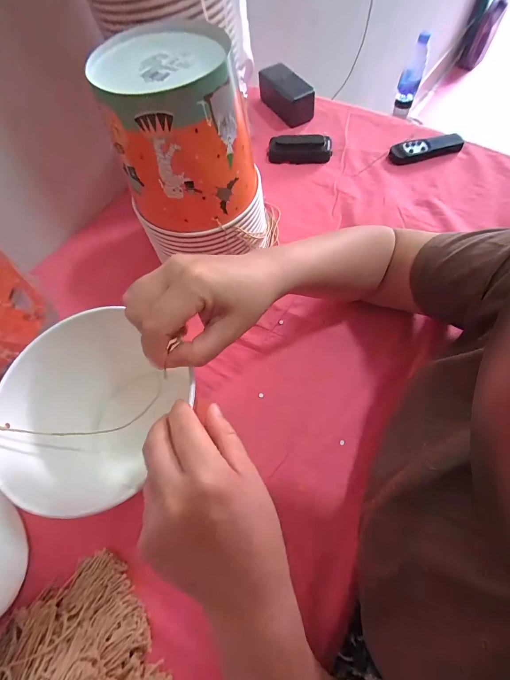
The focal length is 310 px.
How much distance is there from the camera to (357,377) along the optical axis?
0.357 m

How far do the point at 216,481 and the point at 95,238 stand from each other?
49.0 centimetres

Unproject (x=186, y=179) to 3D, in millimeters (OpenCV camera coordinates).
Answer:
(-67, -157, 302)

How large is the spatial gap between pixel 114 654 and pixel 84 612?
0.043 metres

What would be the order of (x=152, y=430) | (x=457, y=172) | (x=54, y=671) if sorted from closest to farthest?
1. (x=152, y=430)
2. (x=54, y=671)
3. (x=457, y=172)

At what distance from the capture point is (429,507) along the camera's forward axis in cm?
23.4

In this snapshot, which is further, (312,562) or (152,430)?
(312,562)

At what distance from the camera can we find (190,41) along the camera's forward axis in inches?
11.58

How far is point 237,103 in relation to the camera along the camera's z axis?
11.57 inches

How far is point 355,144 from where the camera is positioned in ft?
1.770

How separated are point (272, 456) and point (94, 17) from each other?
21.52 inches

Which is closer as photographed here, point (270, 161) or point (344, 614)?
point (344, 614)

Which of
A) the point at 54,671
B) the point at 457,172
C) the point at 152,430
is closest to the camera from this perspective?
the point at 152,430

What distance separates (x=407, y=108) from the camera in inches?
44.14

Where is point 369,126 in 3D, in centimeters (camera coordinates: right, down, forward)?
(20.6, -38.4, 55.6)

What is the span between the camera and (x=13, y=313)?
36.9cm

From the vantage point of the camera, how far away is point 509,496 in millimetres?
213

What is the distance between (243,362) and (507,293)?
0.264 m

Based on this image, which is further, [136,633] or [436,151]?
[436,151]

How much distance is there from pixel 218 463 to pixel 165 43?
0.382 metres

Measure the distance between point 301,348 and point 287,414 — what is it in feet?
0.280

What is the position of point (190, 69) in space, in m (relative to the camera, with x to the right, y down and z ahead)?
(-0.058, -0.242, 0.276)

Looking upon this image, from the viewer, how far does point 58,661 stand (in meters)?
0.248
